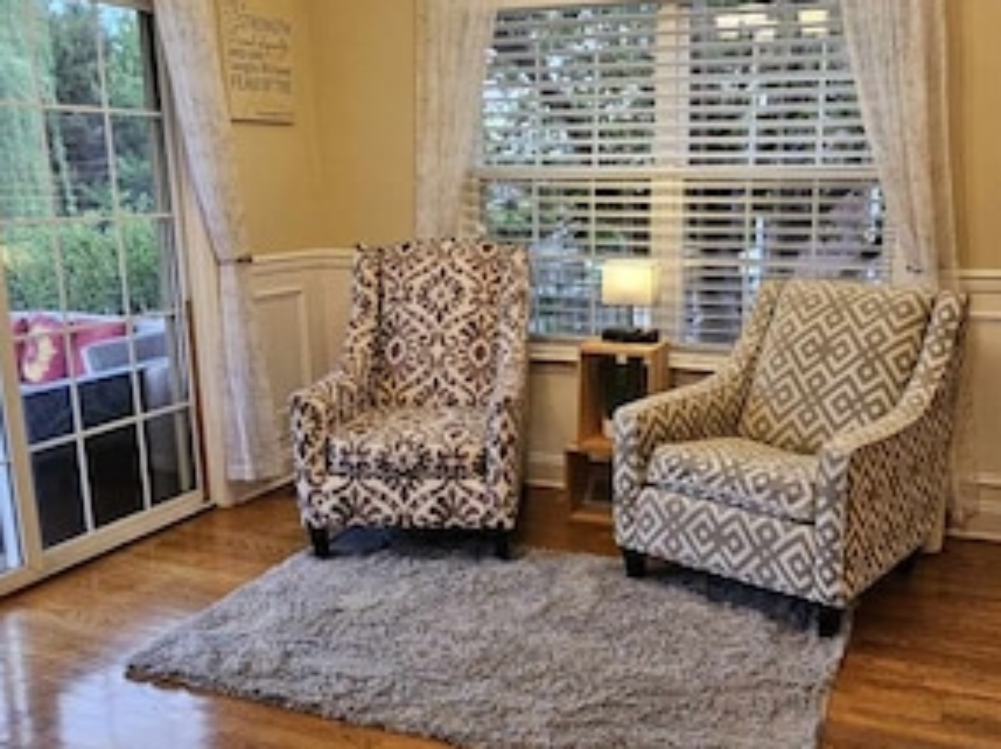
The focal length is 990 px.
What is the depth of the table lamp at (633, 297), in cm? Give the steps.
Endpoints: (629, 257), (629, 342)
True span: about 30.9 cm
Span in pixels = 342 - 257 = 85 px
Distance = focal length * true span / span in pixels = 990 * 30.9 / 85 = 359.9 cm
